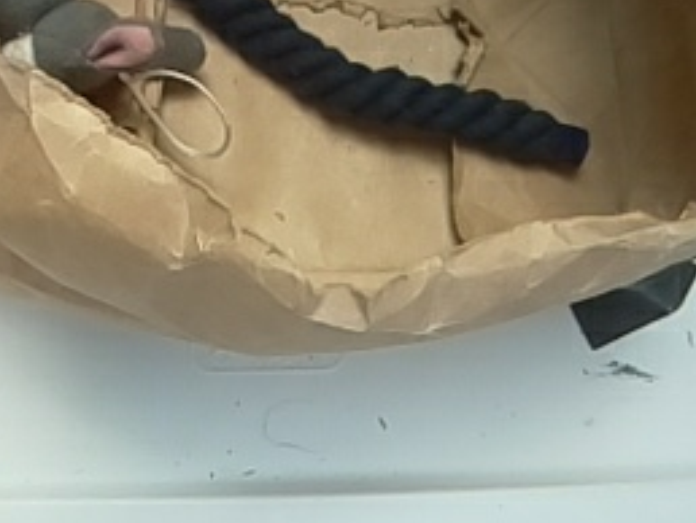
[request] Say the depth of the spot at (522, 31). (in millimeters) No need to be exact. Number only.
[reply] 325
[request] distance from the paper bag at pixel (268, 265) to the spot at (522, 31), in millimeters? No need to be exact. Number only.
[reply] 196
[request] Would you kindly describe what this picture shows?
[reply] An open, crumpled brown paper container sits on a white surface with dark marks, holding a dark twisted length of rope and a grey and pink object near a thin pale loop.
[request] is the spot at (638, 516) behind the paper bag at pixel (268, 265) depth-wise
[reply] yes
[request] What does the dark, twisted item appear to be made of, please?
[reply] It appears to be made of thick, twisted rope or cord.
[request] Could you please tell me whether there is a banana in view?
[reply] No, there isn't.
[request] How far off is the spot at (376, 214) from whoever took this picture, in millimeters? No need to be exact. Number only.
[reply] 308
